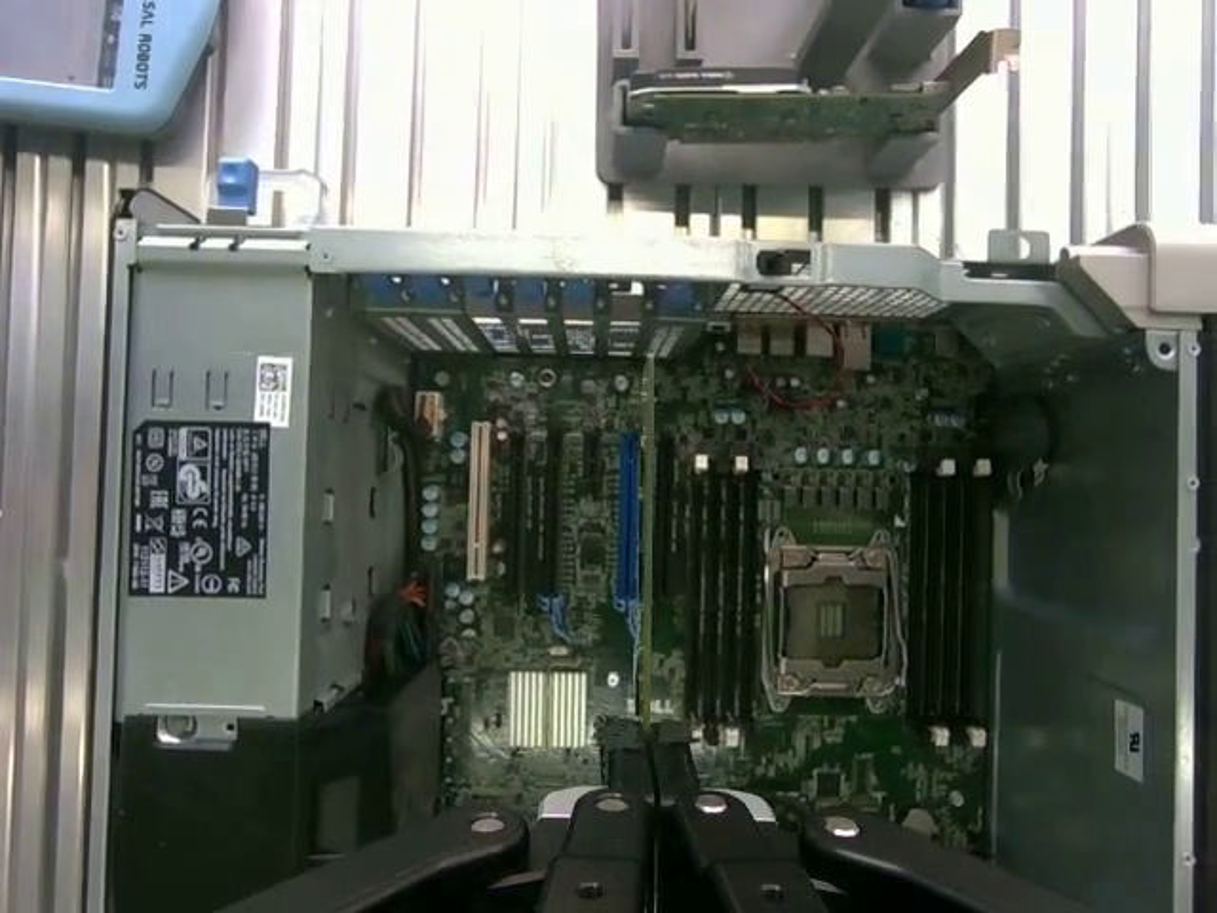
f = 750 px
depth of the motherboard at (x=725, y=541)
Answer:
That's 42.1 cm.
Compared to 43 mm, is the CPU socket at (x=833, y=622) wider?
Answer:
yes
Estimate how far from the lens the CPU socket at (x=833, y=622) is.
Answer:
Roughly 42.0 cm from the viewpoint.
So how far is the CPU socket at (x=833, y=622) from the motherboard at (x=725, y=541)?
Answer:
About 7.6 cm, straight-line.
